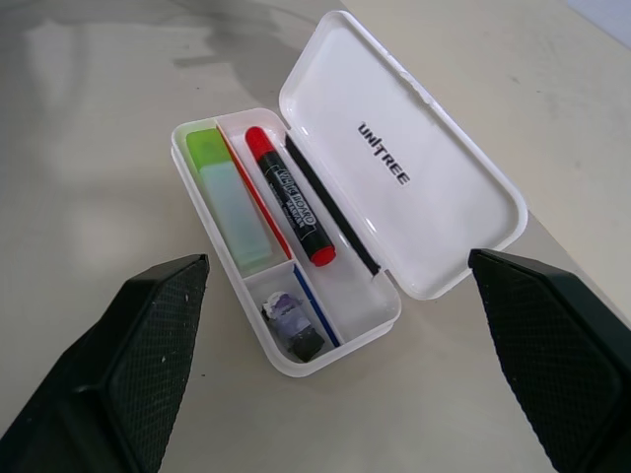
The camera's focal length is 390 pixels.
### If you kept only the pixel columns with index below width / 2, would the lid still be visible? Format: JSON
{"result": "no"}

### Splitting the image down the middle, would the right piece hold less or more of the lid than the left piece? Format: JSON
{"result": "more"}

